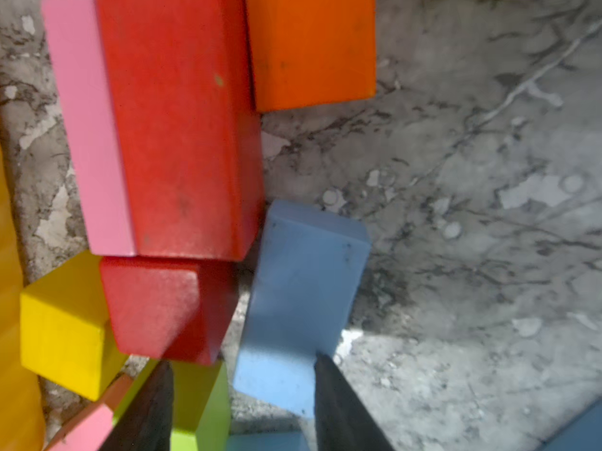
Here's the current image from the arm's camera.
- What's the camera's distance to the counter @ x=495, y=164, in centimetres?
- 9.4 centimetres.
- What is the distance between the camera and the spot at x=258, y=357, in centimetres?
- 10.4 centimetres.
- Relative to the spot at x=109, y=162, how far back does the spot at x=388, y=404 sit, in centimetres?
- 5.2 centimetres.
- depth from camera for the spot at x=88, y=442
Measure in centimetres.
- 12.9 centimetres.
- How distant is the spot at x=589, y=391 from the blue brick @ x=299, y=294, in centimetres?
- 8.9 centimetres.
